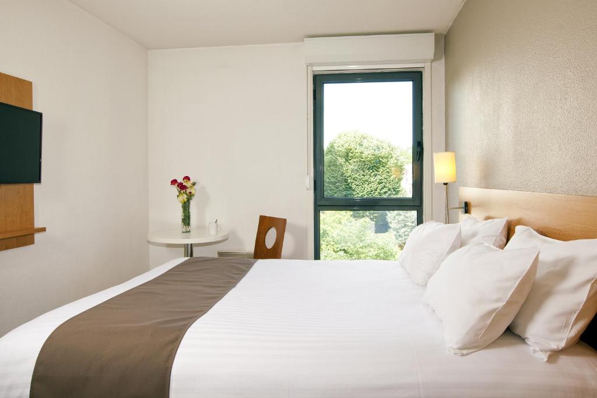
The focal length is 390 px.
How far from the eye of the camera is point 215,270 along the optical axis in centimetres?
233

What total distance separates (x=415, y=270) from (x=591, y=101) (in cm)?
108

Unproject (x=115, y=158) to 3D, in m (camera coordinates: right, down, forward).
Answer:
(-1.64, -0.36, 3.50)

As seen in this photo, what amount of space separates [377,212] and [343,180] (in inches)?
17.8

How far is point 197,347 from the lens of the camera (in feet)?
4.24

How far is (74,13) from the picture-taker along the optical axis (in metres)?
3.01

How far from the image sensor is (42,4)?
2.69 meters

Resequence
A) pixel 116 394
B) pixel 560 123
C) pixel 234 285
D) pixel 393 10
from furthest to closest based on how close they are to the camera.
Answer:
pixel 393 10 > pixel 234 285 > pixel 560 123 > pixel 116 394

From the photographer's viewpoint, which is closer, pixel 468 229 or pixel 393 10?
pixel 468 229

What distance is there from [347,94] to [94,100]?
7.39 feet

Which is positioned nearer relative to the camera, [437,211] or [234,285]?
[234,285]

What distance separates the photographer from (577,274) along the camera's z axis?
3.93 ft

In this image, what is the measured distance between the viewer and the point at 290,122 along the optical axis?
384 centimetres

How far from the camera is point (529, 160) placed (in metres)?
1.95

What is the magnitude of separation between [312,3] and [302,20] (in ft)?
1.04

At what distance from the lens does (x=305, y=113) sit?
3.81 m

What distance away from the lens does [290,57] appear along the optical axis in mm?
3816

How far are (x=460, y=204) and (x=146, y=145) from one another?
3039 millimetres

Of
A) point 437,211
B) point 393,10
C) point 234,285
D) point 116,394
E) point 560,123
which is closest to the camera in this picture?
point 116,394

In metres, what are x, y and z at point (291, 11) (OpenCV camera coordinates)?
(-0.05, -1.50, 3.13)

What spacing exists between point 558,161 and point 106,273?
3.36m

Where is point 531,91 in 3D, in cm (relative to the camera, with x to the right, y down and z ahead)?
(114, -53, 192)

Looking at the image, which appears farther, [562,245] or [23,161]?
[23,161]
